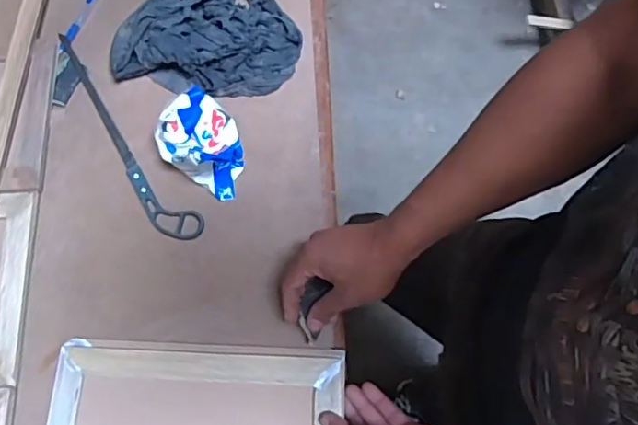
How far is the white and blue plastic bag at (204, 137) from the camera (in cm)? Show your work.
Edge pixels: (163, 111), (243, 169)
True size ≈ 11.4 cm
Apparent size = √((243 − 163)² + (169 − 111)²) = 99 px
Focal length ≈ 550 px
Distance from the camera = focal length × true size / apparent size = 550 × 11.4 / 99 = 63.3 cm
